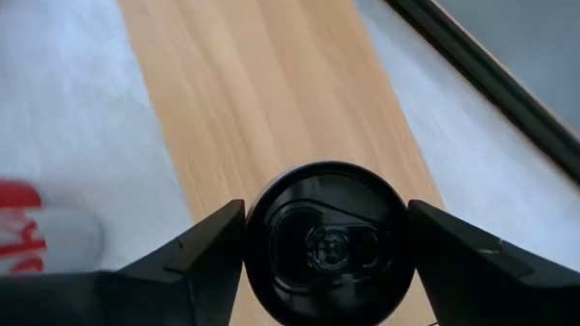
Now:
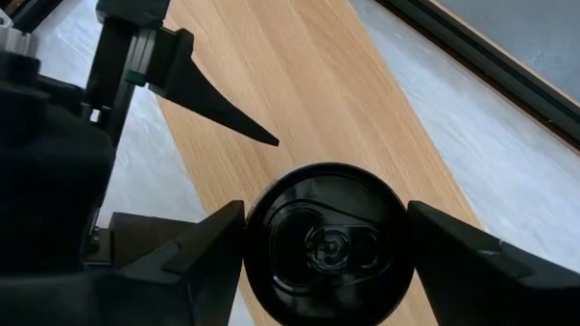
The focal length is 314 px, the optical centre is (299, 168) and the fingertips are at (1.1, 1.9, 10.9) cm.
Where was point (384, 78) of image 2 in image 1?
[374, 70]
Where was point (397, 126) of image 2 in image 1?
[382, 119]
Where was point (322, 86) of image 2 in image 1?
[312, 73]
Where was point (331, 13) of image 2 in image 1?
[331, 2]
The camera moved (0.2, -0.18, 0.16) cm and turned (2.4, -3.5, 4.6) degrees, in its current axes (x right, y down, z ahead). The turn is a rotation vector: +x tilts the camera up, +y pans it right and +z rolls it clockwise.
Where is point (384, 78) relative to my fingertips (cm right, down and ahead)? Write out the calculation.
Match in image 1: (374, 70)
Lens distortion: small
Without the rotation = (374, 70) rotated by (-2.4, 3.5, -4.6) degrees = (386, 76)
Disparity in x = 386 - 384 = 2 px, too small to triangulate
Estimated depth ≈ 26.6 cm
Right of the camera = (x - centre x) × depth / focal length = (384 - 299) × 26.6 / 314 = 7.2 cm
Down from the camera = (y - centre y) × depth / focal length = (78 - 168) × 26.6 / 314 = -7.6 cm
Offset = (right, down, depth) - fingertips = (7.2, -7.6, 26.6) - (1.1, 1.9, 10.9) = (6.1, -9.5, 15.7) cm
Is that point where the fingertips would close? no
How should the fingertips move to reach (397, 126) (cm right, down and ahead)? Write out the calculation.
Match in image 1: (382, 119)
Lens distortion: small
Without the rotation = (382, 119) rotated by (-2.4, 3.5, -4.6) degrees = (399, 124)
Disparity in x = 399 - 397 = 2 px, too small to triangulate
Estimated depth ≈ 25.9 cm
Right of the camera = (x - centre x) × depth / focal length = (397 - 299) × 25.9 / 314 = 8.1 cm
Down from the camera = (y - centre y) × depth / focal length = (126 - 168) × 25.9 / 314 = -3.5 cm
Offset = (right, down, depth) - fingertips = (8.1, -3.5, 25.9) - (1.1, 1.9, 10.9) = (7.0, -5.4, 15.0) cm
Is that point where the fingertips would close? no
